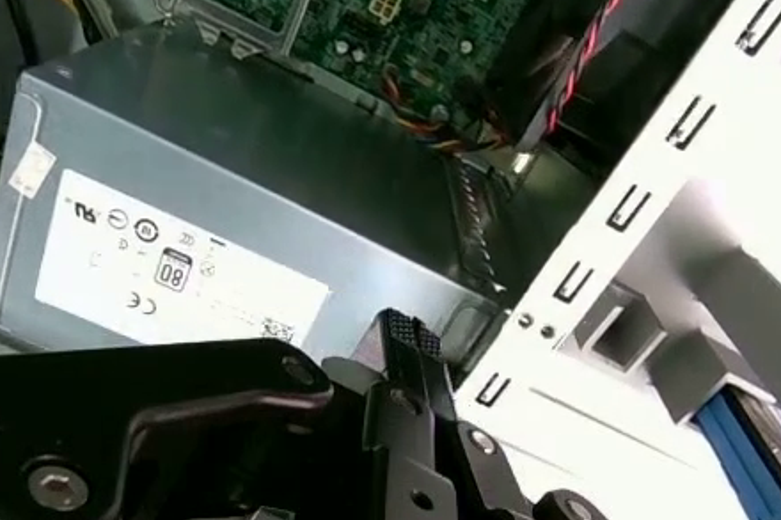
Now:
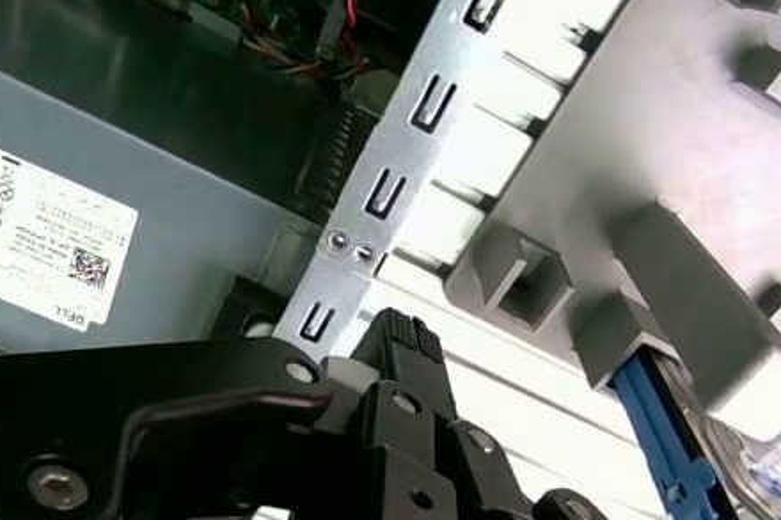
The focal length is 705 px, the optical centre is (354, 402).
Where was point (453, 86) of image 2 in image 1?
[648, 194]
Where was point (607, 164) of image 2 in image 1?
[696, 214]
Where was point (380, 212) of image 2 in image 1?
[566, 297]
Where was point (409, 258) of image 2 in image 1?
hidden
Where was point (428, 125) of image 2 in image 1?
[621, 225]
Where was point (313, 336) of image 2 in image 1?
[487, 401]
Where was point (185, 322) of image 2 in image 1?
hidden
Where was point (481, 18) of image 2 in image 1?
[682, 138]
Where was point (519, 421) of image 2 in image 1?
[592, 450]
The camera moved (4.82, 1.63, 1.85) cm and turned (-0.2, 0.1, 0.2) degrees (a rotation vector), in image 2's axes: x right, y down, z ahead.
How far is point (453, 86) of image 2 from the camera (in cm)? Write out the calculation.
Match in image 1: (648, 194)
Lens distortion: small
Corrected for the turn = (648, 194) rotated by (0.2, -0.1, -0.2) degrees = (646, 190)
Shift in x = 646 - 453 = 193 px
Pixels from centre = 646 - 354 = 292 px
Depth = (focal length * move right - pixels from centre * move ahead) / shift = (705 * 4.82 - 292 * 1.85) / 193 = (3398.1 - 540.2) / 193 = 2857.9 / 193 = 14.8 cm
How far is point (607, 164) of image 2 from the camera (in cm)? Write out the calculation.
Match in image 1: (696, 214)
Lens distortion: small
Corrected for the turn = (696, 214) rotated by (0.2, -0.1, -0.2) degrees = (694, 210)
Shift in x = 694 - 607 = 87 px
Pixels from centre = 694 - 354 = 340 px
Depth = (focal length * move right - pixels from centre * move ahead) / shift = (705 * 4.82 - 340 * 1.85) / 87 = (3398.1 - 629) / 87 = 2769.1 / 87 = 31.8 cm
